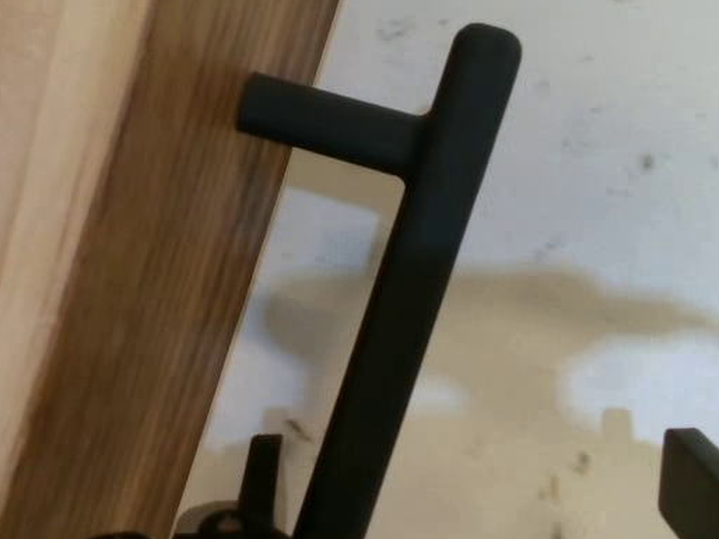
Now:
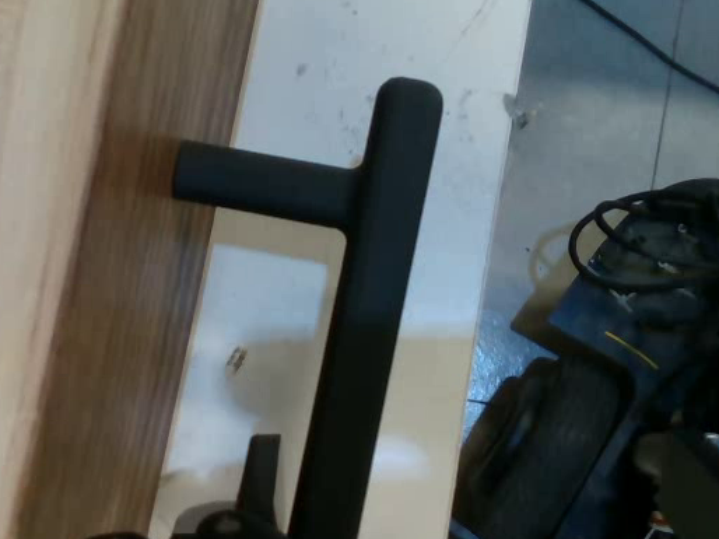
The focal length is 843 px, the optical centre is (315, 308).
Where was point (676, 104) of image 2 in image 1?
out of view
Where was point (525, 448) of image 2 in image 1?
out of view
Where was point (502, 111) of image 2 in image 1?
out of view
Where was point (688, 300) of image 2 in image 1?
out of view
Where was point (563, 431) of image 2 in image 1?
out of view
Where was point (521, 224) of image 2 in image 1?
out of view
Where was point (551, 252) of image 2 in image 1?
out of view
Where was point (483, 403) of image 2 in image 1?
out of view
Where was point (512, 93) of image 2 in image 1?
out of view
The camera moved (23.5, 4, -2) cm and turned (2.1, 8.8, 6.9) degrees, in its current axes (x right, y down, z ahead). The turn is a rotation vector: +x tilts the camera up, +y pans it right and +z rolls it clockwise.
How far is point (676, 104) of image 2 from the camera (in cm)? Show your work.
In image 1: out of view, so can't triangulate
Depth by eye ≈ 94.6 cm
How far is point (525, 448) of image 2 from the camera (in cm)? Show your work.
In image 1: out of view, so can't triangulate
Depth by eye ≈ 74.3 cm
